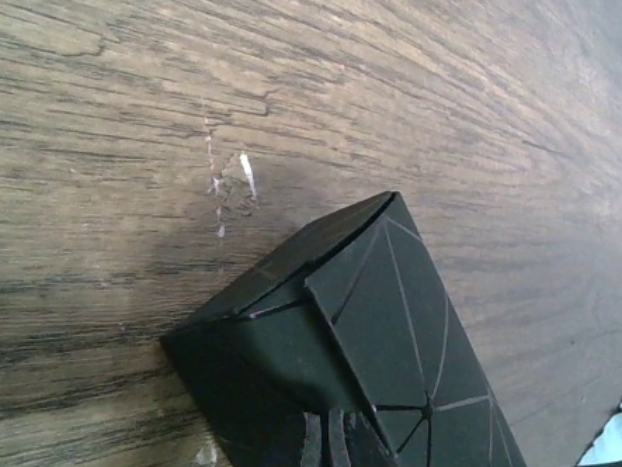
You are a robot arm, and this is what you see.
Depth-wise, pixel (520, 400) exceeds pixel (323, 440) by 12.6cm.
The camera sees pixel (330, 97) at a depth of 16.7cm.
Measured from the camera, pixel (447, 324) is 12.3cm away.
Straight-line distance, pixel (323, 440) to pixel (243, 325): 2.3cm.
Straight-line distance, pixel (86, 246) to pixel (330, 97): 9.2cm.
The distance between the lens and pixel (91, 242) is 10.2cm.
